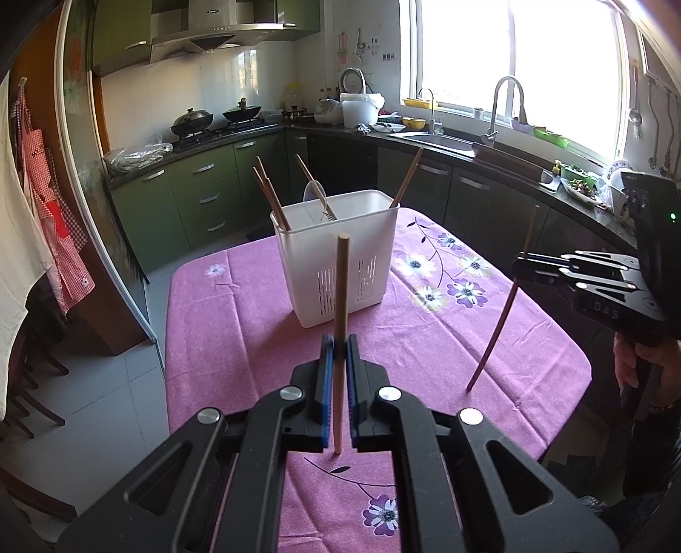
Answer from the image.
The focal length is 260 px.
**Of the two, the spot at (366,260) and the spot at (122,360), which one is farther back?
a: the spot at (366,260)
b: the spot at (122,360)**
b

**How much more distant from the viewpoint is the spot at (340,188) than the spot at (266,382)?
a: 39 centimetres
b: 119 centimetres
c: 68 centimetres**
b

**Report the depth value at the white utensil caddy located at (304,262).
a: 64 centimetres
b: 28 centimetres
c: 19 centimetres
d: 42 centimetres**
b

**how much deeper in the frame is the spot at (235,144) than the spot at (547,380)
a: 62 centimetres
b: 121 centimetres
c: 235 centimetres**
b

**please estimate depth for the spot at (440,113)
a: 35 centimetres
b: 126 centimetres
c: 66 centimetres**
b

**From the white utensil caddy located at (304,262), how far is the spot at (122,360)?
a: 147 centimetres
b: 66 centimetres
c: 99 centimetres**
a

